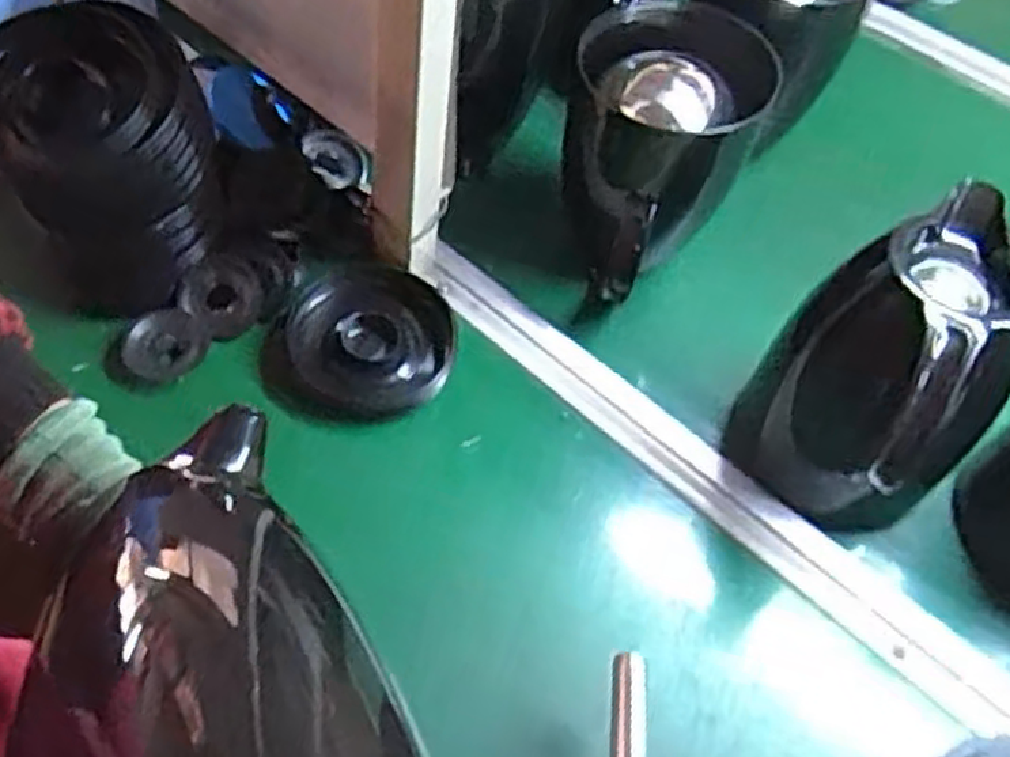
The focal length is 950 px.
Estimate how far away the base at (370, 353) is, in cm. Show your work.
Endpoints: (261, 343), (456, 343)
Actual size ~ 14.1 cm
Size in pixels = 456 - 261 = 195 px
Distance = focal length * actual size / size in pixels = 950 * 14.1 / 195 = 68.7 cm
